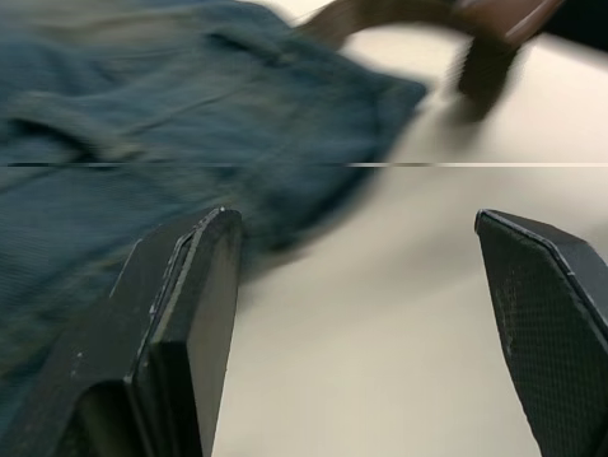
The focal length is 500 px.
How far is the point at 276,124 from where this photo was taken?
9.75 inches

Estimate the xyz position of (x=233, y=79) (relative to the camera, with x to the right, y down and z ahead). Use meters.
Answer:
(-0.039, -0.082, 0.273)

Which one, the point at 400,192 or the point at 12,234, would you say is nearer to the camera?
the point at 12,234

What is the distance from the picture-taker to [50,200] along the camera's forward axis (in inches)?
6.72

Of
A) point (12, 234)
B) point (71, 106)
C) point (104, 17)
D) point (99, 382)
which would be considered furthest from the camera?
point (104, 17)

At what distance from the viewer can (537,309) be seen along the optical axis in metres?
0.072

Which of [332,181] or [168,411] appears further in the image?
[332,181]

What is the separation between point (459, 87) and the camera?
0.298 meters

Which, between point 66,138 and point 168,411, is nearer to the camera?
point 168,411

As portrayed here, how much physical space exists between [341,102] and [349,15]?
13.3 cm

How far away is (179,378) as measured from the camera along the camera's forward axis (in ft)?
0.198

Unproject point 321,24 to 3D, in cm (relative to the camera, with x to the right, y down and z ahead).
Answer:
(1.1, -14.7, 35.3)

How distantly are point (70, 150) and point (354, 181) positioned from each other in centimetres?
12.2

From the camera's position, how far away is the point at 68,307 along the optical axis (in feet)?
0.485

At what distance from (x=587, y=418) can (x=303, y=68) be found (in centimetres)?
27.3

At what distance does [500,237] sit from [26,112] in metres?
0.193

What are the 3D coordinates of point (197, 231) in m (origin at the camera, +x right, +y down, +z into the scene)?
(-0.016, 0.000, 0.076)

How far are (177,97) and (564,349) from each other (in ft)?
0.717

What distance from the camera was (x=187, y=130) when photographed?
0.221 meters

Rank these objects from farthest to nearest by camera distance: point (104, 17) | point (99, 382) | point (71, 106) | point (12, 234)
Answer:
point (104, 17)
point (71, 106)
point (12, 234)
point (99, 382)

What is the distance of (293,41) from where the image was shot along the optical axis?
1.066ft

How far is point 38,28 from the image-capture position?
274 mm

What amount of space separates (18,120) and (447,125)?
9.06 inches
